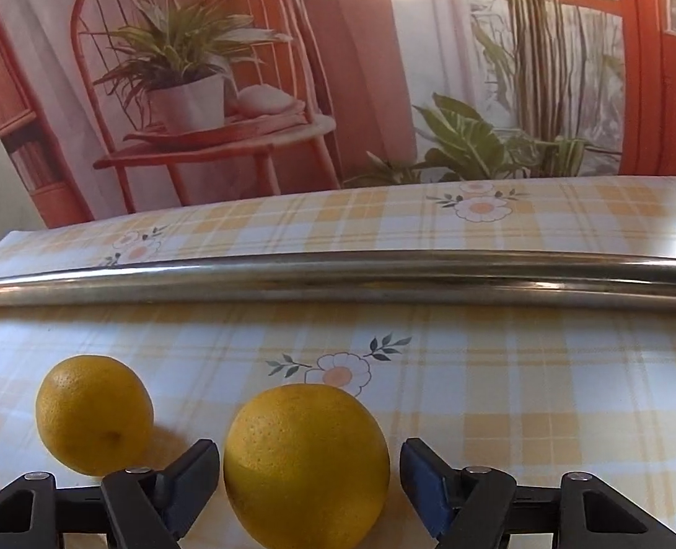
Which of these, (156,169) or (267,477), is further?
(156,169)

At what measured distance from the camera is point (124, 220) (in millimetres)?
437

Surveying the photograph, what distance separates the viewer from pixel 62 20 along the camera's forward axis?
0.589 m

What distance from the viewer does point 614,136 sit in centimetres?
49.5

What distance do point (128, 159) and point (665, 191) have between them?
79.4cm

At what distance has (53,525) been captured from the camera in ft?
0.187

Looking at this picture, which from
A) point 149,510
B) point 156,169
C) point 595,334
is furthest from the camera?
point 156,169

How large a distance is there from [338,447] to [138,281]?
20.9 cm

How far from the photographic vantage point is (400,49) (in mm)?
541

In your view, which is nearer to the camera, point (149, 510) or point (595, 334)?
point (149, 510)

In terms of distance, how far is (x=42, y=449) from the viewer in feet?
0.680

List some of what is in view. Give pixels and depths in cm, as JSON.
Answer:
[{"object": "checked desk", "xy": [548, 390], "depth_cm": 18.0}, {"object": "lemon", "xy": [307, 471], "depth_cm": 11.2}]

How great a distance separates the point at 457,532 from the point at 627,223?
27.4 cm

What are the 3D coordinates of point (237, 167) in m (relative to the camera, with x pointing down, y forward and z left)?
(-0.172, 0.715, 0.157)

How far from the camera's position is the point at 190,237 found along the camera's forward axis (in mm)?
360

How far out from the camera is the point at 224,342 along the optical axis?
0.248m

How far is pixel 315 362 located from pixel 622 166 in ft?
1.698

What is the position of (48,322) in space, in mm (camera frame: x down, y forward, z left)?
(30, 306, 222)
